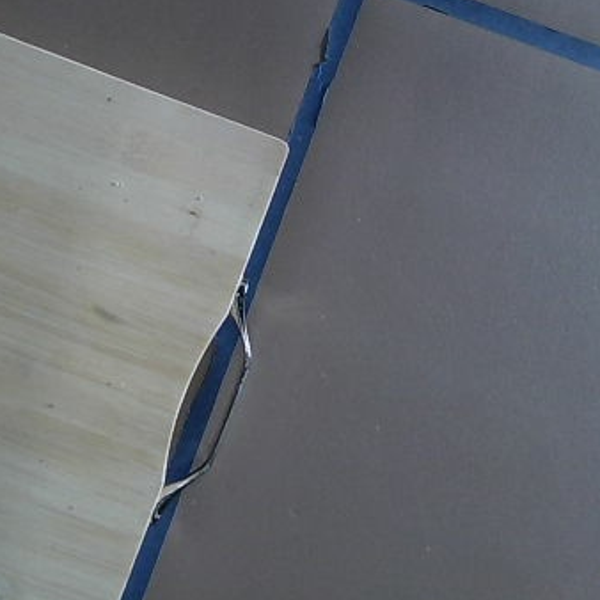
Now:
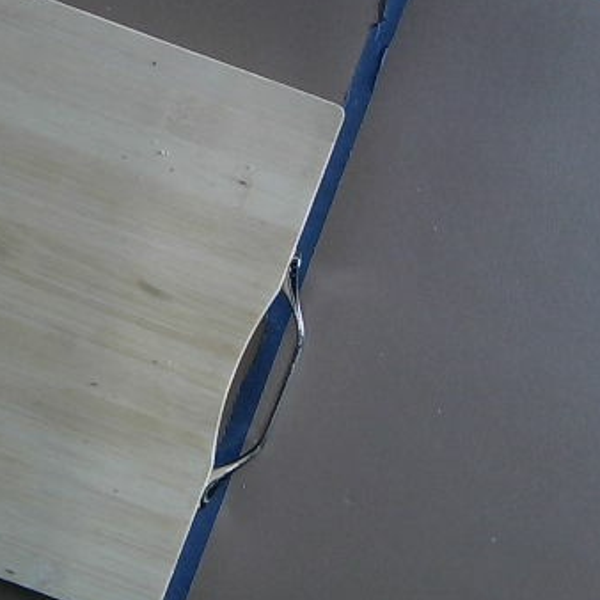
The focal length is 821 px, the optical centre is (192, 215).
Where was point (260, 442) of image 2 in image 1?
[208, 460]
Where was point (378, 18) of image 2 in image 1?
[320, 59]
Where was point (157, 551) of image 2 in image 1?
[110, 565]
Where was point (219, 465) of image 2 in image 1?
[170, 482]
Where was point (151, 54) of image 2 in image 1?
[106, 90]
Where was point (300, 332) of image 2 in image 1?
[247, 354]
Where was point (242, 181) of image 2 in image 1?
[192, 212]
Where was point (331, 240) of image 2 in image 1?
[276, 267]
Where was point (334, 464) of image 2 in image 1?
[279, 479]
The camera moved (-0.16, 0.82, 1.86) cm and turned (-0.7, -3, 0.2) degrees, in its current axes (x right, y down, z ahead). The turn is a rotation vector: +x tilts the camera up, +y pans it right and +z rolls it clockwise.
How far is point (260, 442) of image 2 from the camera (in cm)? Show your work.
Same point in image 1: (208, 460)
Lens distortion: small
With the camera's turn undone = (208, 460) rotated by (0.7, 3, -0.2) degrees = (252, 450)
Shift in x = 252 - 260 = -8 px, too small to triangulate
Depth ≈ 36.1 cm
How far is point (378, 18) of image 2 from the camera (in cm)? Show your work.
Same point in image 1: (320, 59)
Lens distortion: small
With the camera's turn undone = (320, 59) rotated by (0.7, 3, -0.2) degrees = (364, 46)
Shift in y = 46 - 18 = 28 px
Pixels from centre = 46 - 215 = -169 px
Depth = (focal length · move down - pixels from centre · move ahead) / shift = (821 · 0.82 - (-169) · 1.86) / 28 = (673.22 - (-314.34)) / 28 = 987.56 / 28 = 35.3 cm
